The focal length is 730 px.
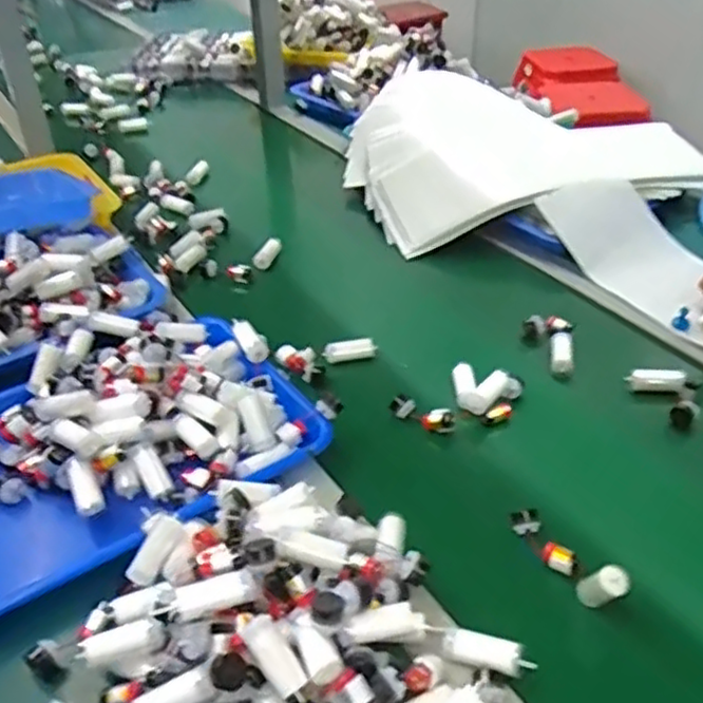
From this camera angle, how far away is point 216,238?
1.025 metres

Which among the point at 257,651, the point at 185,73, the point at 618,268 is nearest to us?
the point at 257,651

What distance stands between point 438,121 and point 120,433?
0.792m

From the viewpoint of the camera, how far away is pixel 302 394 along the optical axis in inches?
29.50

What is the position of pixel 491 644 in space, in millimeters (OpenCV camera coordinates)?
(93, 196, 486)

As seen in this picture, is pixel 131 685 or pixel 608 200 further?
pixel 608 200

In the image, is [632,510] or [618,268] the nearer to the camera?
[632,510]

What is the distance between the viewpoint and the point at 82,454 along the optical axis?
58.1 centimetres

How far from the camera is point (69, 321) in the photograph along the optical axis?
0.782 m

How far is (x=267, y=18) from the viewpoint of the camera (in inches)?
54.52

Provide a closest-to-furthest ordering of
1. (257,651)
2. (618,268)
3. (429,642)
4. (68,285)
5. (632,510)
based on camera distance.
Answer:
(257,651) → (429,642) → (632,510) → (68,285) → (618,268)

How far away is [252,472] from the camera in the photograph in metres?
0.625

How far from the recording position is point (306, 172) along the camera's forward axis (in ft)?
5.072

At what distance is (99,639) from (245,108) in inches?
56.31

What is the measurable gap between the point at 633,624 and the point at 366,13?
1.441m

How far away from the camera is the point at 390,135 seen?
3.818ft

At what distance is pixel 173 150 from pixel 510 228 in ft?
2.905

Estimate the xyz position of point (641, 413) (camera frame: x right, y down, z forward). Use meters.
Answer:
(0.290, 0.062, 0.728)

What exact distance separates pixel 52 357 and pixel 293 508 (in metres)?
0.337

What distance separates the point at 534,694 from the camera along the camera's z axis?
578 mm

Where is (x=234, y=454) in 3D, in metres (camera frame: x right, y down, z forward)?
(-0.102, 0.090, 0.638)

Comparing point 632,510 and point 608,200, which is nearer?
point 632,510

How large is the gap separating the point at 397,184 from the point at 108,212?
0.417 m
